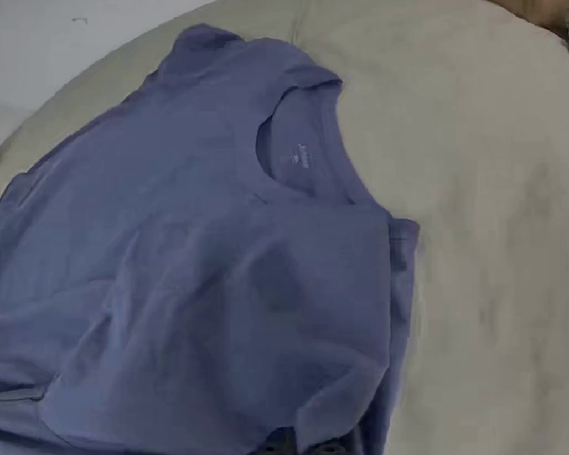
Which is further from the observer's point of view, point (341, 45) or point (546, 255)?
point (341, 45)

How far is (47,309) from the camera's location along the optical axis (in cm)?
22.7

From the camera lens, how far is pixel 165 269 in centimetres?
21.1

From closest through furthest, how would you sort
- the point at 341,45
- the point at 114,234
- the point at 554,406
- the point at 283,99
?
1. the point at 554,406
2. the point at 114,234
3. the point at 283,99
4. the point at 341,45

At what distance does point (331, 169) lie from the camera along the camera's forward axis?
22.4 centimetres

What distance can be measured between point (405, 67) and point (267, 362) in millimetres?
300

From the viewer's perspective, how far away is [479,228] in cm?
16.7

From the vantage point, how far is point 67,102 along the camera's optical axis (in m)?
0.653

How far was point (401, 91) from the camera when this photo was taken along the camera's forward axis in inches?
10.28

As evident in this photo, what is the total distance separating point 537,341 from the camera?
12.0cm

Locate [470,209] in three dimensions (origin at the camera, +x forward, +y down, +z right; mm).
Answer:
(176, -16, 115)

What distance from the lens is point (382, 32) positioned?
1.142ft

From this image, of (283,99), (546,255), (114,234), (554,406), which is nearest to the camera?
(554,406)

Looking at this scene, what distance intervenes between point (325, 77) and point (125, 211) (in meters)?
0.224

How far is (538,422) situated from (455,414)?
0.046m

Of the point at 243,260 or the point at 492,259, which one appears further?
the point at 243,260

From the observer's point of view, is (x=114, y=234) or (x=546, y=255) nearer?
(x=546, y=255)

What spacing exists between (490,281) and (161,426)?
0.682 feet

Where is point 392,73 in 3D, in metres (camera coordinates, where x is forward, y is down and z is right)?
(0.281, -0.156, 0.101)

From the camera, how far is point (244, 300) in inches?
7.14

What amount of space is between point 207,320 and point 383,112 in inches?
8.30

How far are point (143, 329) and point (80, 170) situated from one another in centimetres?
24.3

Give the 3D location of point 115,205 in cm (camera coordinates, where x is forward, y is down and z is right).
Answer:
(27.3, -2.7, -15.8)
